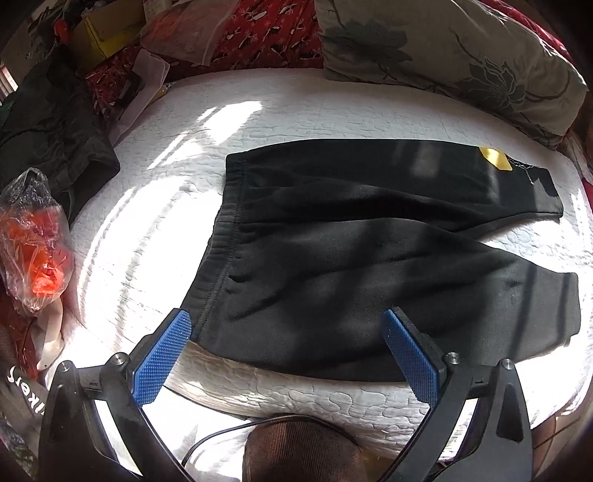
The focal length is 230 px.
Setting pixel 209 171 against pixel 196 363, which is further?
pixel 209 171

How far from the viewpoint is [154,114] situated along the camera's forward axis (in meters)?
0.41

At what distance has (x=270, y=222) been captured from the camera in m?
0.21

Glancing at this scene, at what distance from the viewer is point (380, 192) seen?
0.19 meters

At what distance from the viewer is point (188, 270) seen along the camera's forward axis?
0.732 ft

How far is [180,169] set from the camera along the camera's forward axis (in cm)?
27.9

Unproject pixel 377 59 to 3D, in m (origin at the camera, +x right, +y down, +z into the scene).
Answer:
(0.171, -0.339, 0.293)

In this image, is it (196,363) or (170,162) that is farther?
(170,162)

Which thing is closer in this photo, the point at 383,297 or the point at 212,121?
the point at 383,297

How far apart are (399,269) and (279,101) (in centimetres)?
31.5

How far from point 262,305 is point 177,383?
166mm

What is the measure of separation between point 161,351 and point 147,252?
0.20 m

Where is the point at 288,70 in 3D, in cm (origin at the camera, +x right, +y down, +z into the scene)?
(0.8, -37.5, 39.6)

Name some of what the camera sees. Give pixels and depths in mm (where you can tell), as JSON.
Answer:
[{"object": "white quilted bed", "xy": [178, 156], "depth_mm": 300}, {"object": "orange plastic bag", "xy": [33, 237]}]

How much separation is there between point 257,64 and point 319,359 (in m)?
0.61

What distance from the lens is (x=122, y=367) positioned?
5.7 centimetres

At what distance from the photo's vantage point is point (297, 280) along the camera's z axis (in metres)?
0.18

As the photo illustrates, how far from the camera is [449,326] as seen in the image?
0.15 meters
